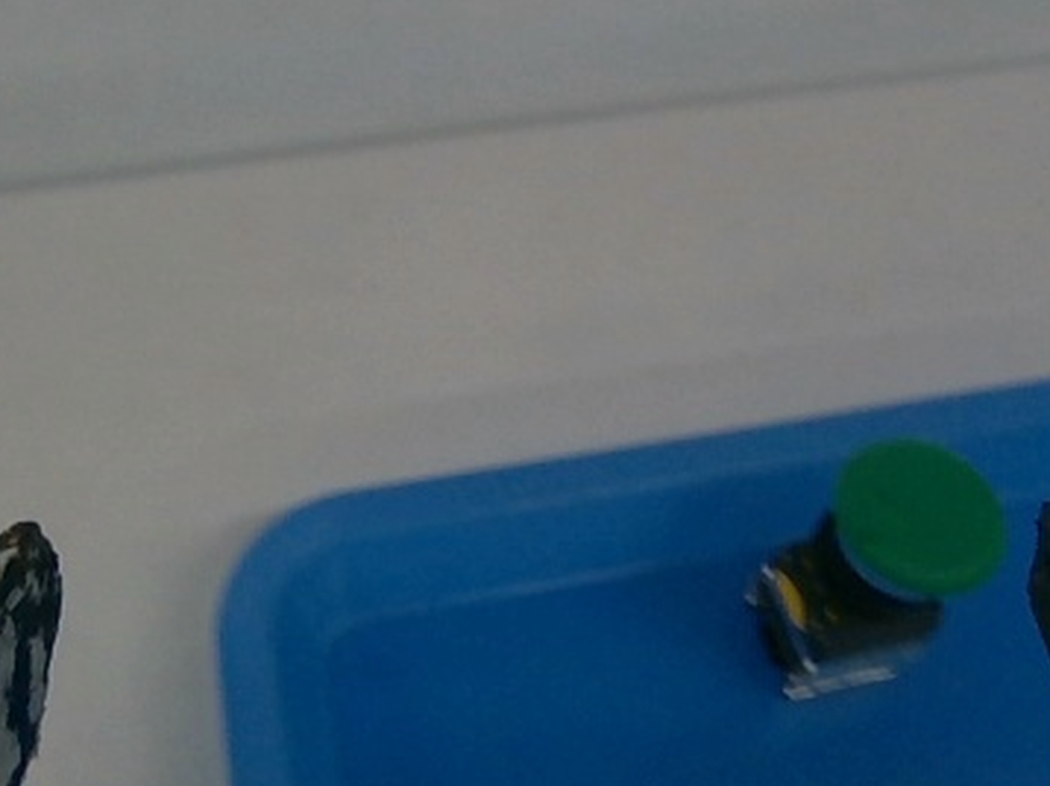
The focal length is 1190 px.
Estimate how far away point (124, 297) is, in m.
0.377
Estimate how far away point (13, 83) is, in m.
0.414
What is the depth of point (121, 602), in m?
0.308
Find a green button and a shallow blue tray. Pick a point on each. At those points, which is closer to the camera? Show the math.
Green button: at (919, 520), depth ≈ 25.6 cm
Shallow blue tray: at (517, 734), depth ≈ 29.3 cm
Depths: 25.6 < 29.3
Closer to the camera: green button
